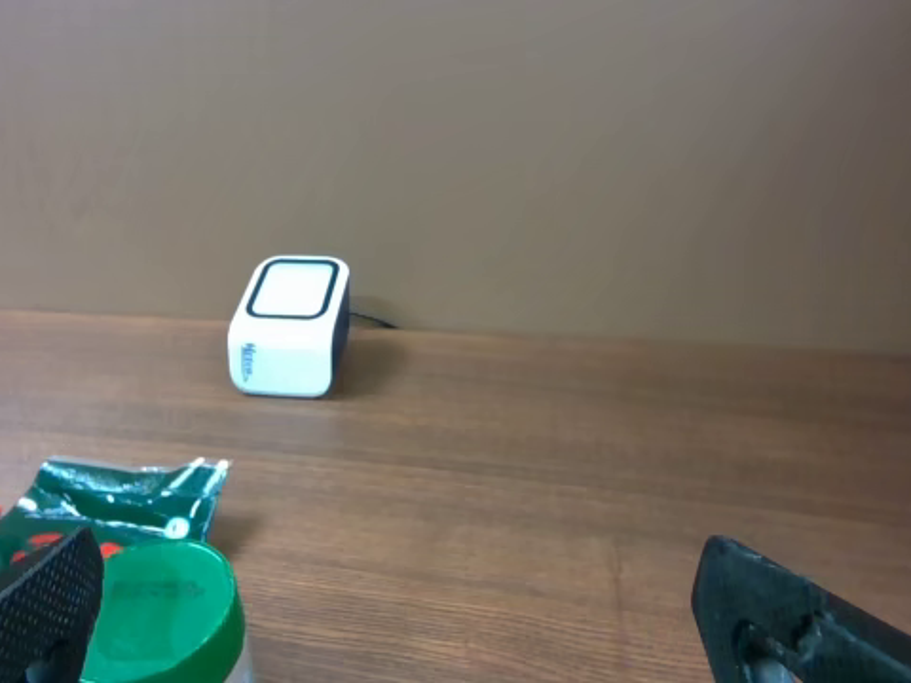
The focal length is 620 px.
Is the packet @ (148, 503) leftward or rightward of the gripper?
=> Left
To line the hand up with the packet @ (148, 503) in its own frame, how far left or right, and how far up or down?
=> 15.0 cm to the left; 16.9 cm down
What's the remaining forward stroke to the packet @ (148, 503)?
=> 21.8 cm
